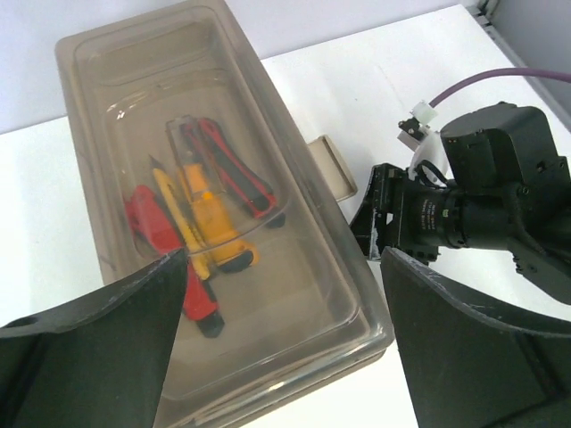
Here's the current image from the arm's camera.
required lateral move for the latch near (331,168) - Right
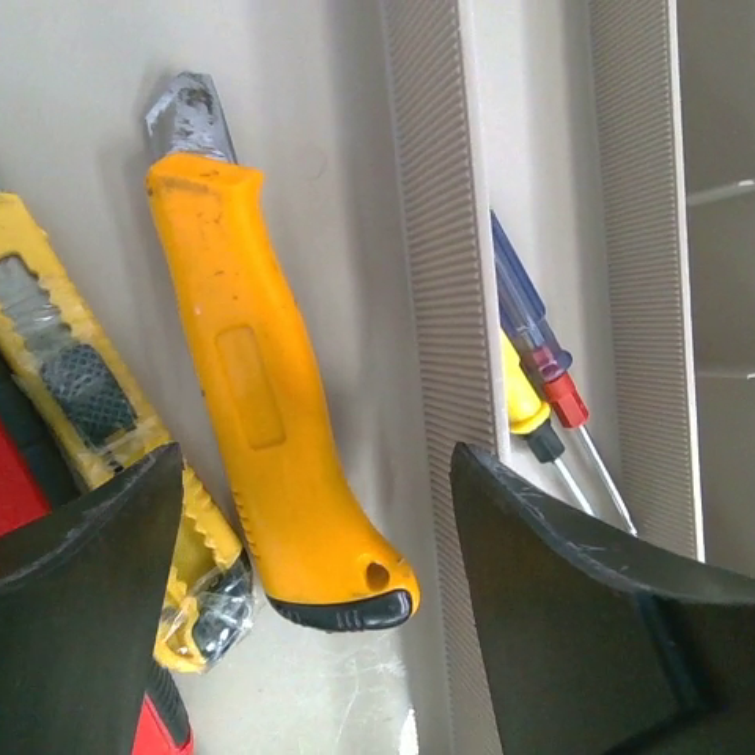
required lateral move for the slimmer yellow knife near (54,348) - Left
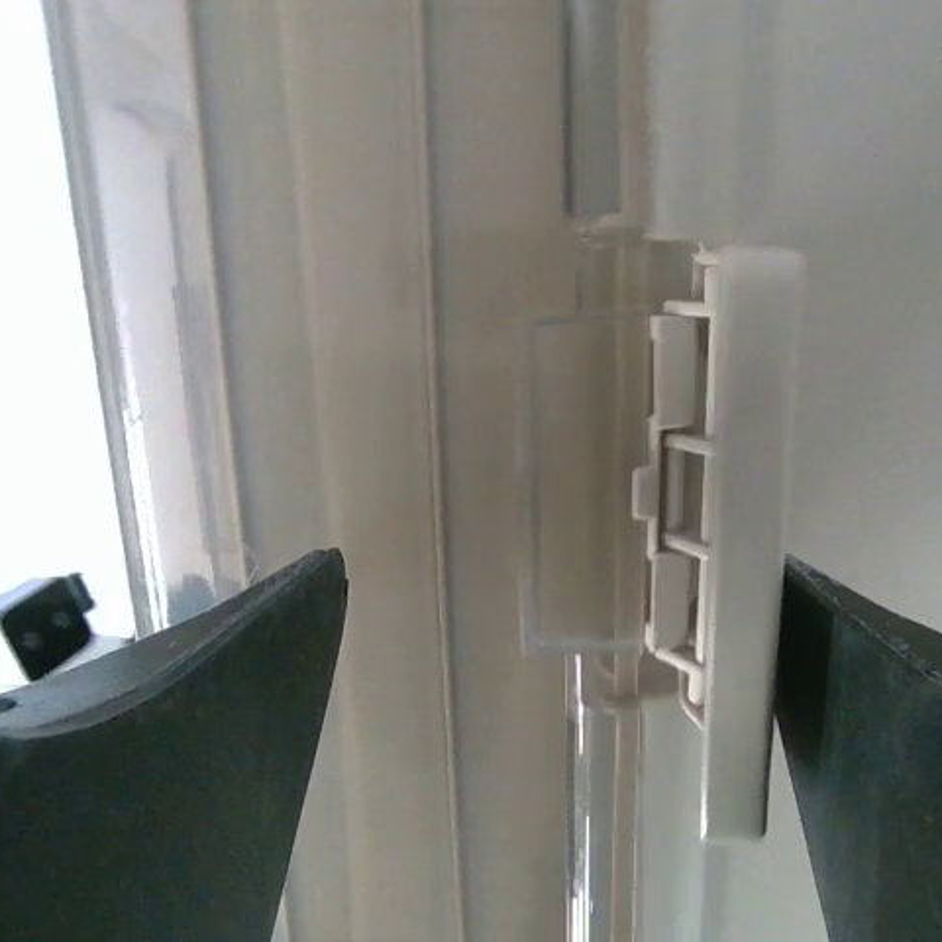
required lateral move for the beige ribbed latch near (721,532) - Right
